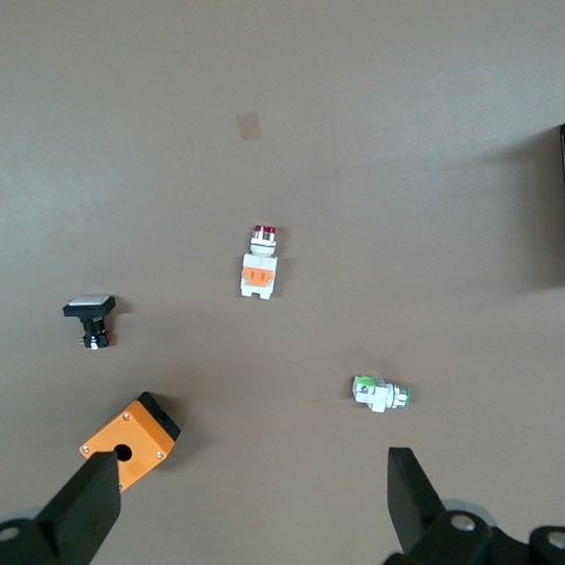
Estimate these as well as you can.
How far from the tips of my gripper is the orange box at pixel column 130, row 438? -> about 0.401 meters
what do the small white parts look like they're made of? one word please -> plastic
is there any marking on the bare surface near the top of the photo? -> yes, there's a small, slightly darker tan four-sided patch on it.
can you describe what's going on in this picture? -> a few small parts are spread out on a plain greyish-beige surface, seen from above. there are two mostly white pieces, a small black one with a pale top, and an orange block with a black end. two black gripper fingers reach in from the bottom corners.
